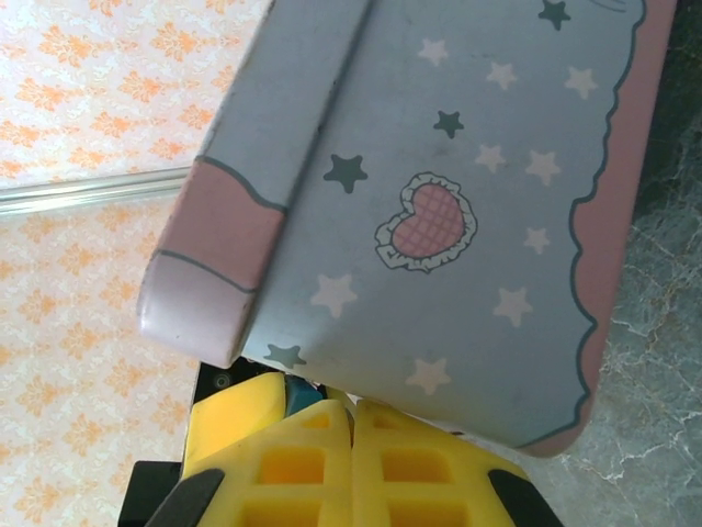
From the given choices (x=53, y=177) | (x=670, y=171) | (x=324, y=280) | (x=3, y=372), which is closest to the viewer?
(x=324, y=280)

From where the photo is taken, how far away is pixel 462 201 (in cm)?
7.2

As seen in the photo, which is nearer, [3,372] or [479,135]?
[479,135]

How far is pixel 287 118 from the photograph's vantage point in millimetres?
68

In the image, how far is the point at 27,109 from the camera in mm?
579

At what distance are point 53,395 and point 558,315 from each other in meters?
0.781

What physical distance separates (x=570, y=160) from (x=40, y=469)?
0.791 metres

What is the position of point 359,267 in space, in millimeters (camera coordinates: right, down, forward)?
(1, 1, 69)

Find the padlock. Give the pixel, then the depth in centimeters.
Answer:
(298, 393), 11.4 centimeters

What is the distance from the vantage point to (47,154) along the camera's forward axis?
66.4 centimetres

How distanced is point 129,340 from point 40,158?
320 mm

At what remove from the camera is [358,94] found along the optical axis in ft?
0.236

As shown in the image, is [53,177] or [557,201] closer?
[557,201]

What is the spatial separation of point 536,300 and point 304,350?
39 millimetres

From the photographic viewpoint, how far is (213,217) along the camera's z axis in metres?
0.065

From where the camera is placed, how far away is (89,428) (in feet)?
2.087

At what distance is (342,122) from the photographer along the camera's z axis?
0.232 ft

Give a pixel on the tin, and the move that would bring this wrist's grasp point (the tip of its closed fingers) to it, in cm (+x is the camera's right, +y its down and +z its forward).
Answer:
(472, 220), offset (1.9, -4.2, -2.2)

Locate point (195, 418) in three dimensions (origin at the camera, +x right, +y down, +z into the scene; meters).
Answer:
(-0.048, 0.048, 0.128)
